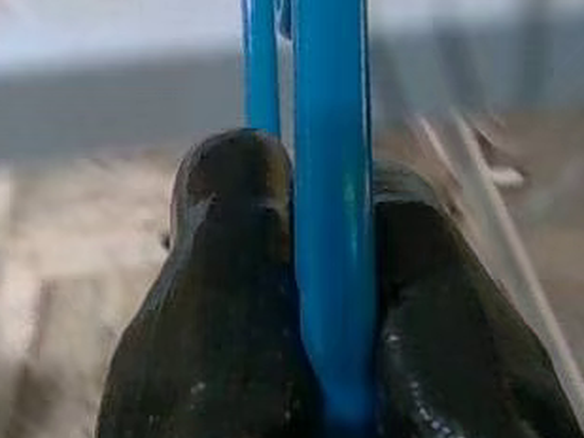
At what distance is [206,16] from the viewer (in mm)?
216

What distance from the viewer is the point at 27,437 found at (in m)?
0.94

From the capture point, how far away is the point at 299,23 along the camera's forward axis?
6.7cm

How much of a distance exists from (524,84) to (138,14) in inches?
4.80

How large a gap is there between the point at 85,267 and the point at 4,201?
0.731 ft

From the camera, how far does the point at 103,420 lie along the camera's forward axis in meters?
0.06

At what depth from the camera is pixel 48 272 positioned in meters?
1.14

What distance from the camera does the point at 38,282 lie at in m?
1.13

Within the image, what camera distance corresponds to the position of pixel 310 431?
0.198 ft

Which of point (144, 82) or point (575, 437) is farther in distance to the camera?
point (144, 82)

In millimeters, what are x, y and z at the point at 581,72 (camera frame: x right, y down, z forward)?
(92, -47, 243)

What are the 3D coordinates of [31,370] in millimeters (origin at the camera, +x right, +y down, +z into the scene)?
(-342, 197, 1012)

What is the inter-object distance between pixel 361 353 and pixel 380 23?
6.81 inches

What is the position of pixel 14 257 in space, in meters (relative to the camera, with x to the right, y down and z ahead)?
(-0.424, 0.059, 1.161)

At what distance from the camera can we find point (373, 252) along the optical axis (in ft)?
0.21

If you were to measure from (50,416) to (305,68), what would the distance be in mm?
981

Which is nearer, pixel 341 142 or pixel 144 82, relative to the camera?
pixel 341 142

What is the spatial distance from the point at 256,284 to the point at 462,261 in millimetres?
19

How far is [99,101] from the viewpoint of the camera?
0.723 feet
